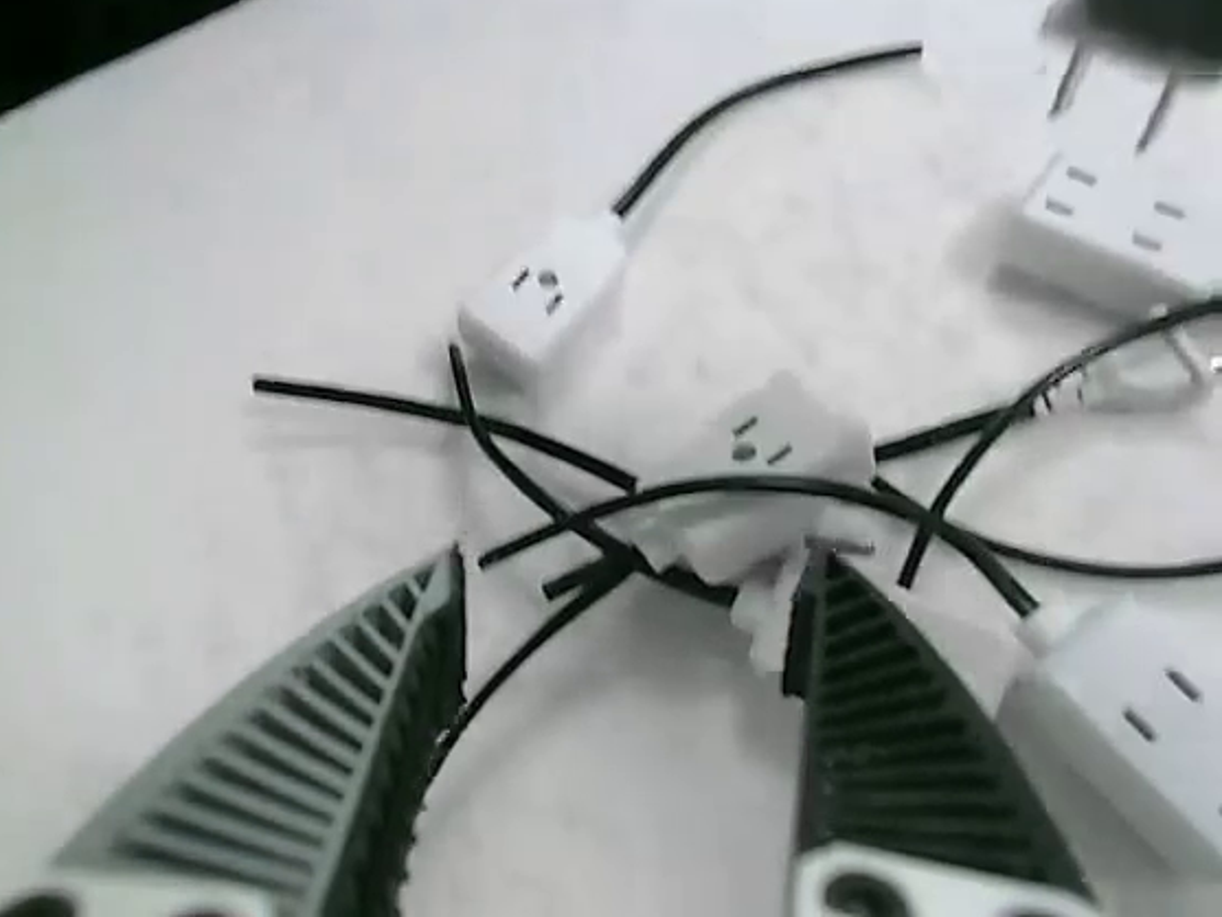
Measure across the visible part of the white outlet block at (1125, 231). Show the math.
True span ≈ 3.4 cm
Endpoints: (1092, 304), (1149, 180)
Span in the image = sqrt((1149 - 1092)^2 + (304 - 180)^2) = 136 px
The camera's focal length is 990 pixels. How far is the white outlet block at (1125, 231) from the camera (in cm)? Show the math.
Depth = focal length * true span / span in the image = 990 * 3.4 / 136 = 24.8 cm
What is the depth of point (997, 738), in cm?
9.7
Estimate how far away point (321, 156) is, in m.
0.382
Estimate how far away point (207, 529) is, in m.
0.298
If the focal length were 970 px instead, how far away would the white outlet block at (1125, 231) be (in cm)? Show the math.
Depth = focal length * true span / span in the image = 970 * 3.4 / 136 = 24.2 cm
